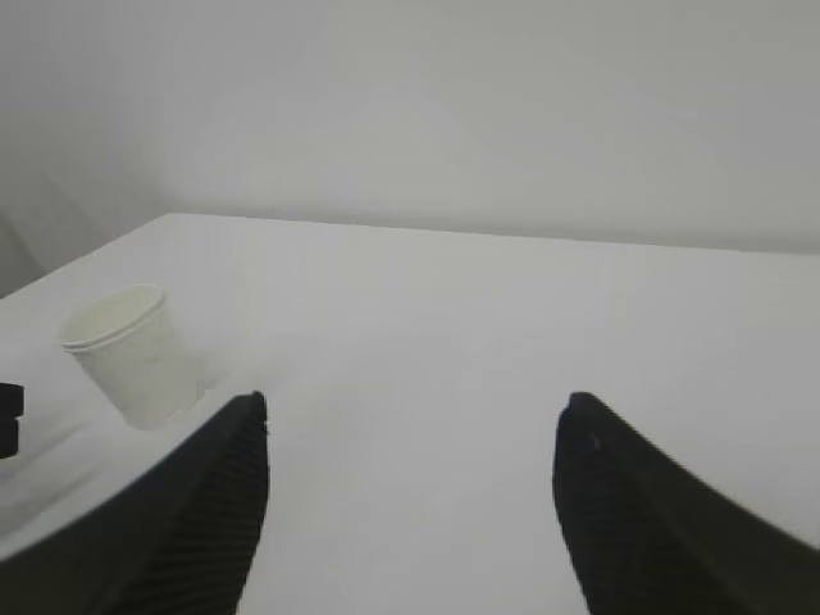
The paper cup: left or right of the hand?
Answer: left
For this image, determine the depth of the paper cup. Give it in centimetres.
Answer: around 40.3 centimeters
